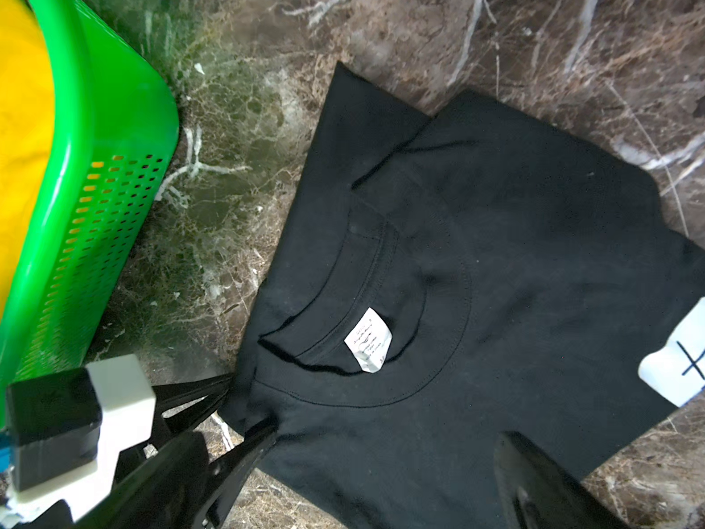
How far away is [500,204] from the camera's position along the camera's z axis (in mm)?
166

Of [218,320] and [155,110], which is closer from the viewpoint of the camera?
[155,110]

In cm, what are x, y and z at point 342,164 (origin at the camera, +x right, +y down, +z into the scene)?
(-0.7, -5.9, 19.1)

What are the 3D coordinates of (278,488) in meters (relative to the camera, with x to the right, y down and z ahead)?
(-0.069, 0.194, 0.273)

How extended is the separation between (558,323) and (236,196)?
219 mm

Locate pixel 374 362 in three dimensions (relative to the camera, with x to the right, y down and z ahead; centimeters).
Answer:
(1.5, 6.2, 20.1)

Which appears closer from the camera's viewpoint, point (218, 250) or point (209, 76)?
point (209, 76)

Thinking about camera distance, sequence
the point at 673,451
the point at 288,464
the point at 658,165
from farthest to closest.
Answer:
the point at 288,464, the point at 673,451, the point at 658,165

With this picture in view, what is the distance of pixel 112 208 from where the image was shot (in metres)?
0.19

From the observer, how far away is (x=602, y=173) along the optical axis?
15.2 centimetres

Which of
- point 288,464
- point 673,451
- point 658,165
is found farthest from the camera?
point 288,464

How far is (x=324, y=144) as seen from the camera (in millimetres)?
191

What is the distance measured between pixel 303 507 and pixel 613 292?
0.29 m

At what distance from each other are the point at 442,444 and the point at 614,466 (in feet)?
0.33

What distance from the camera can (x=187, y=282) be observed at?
0.831 feet

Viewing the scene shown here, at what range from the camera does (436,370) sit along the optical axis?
0.19 meters

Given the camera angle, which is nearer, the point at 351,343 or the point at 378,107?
the point at 378,107

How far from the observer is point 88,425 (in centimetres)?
12.7

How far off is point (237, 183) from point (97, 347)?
0.803ft

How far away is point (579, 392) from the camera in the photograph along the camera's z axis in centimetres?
16.7

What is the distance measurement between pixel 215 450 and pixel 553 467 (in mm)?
300

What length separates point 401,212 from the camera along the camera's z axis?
0.18 metres

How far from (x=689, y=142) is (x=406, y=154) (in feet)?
0.43
